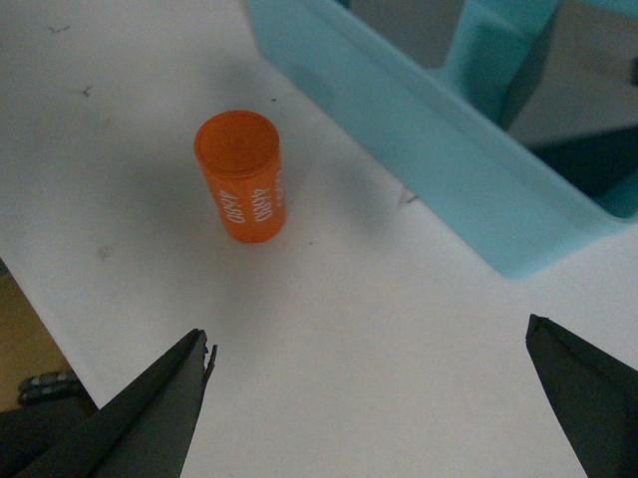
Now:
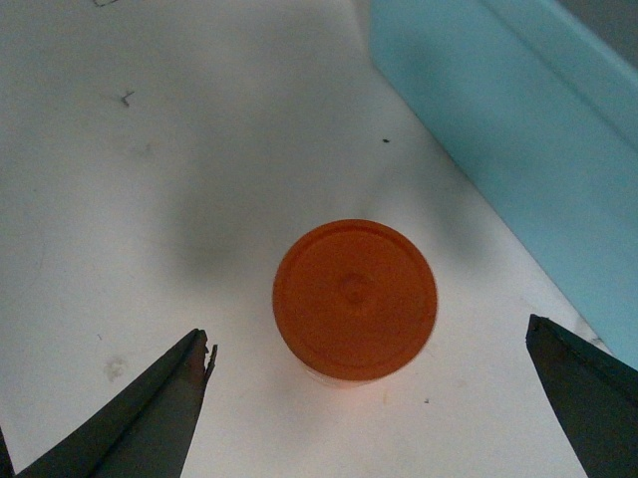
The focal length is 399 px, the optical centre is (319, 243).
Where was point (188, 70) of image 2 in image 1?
[130, 69]
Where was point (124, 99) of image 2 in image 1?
[84, 92]
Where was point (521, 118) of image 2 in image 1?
[336, 62]
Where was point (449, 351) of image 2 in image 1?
[324, 215]
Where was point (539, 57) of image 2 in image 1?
[330, 23]
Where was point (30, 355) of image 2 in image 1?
[43, 254]
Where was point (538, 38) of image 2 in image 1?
[326, 13]
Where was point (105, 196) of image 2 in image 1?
[81, 154]
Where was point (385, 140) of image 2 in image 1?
[273, 100]
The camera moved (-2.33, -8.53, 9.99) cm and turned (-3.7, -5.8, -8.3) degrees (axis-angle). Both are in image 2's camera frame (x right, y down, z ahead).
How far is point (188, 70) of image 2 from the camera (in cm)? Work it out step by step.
Same point in image 1: (130, 69)
Lens distortion: small
With the camera's turn undone = (130, 69) rotated by (3.7, 5.8, 8.3) degrees = (200, 22)
Shift in y = 22 − 70 = -48 px
Pixels from centre = 22 − 243 = -221 px
Depth = (focal length × move down − pixels from centre × move ahead) / shift = (399 × (-8.53) − (-221) × 9.99) / (-48) = (-3403.47 − (-2207.79)) / (-48) = -1195.68 / (-48) = 24.9 cm
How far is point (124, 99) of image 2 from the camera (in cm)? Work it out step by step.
Same point in image 1: (84, 92)
Lens distortion: small
With the camera's turn undone = (84, 92) rotated by (3.7, 5.8, 8.3) degrees = (155, 41)
Shift in y = 41 − 99 = -58 px
Pixels from centre = 41 − 243 = -202 px
Depth = (focal length × move down − pixels from centre × move ahead) / shift = (399 × (-8.53) − (-202) × 9.99) / (-58) = (-3403.47 − (-2017.98)) / (-58) = -1385.49 / (-58) = 23.9 cm
